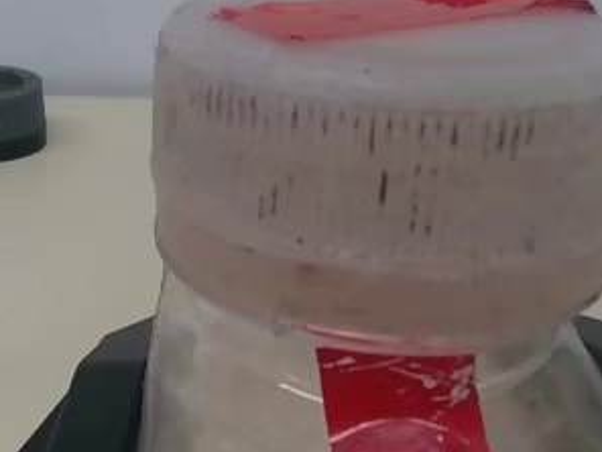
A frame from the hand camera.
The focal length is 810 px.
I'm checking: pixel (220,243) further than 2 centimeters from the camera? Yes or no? Yes.
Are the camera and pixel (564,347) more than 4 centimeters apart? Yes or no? Yes.
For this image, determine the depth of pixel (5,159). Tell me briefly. 42.4 centimeters from the camera.
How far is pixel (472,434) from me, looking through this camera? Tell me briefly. Roughly 6.2 centimeters from the viewpoint.
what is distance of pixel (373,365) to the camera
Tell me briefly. Somewhere near 6.3 centimeters.
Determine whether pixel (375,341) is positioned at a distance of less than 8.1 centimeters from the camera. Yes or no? Yes.
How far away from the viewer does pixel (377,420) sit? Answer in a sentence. The depth is 6.2 centimeters.
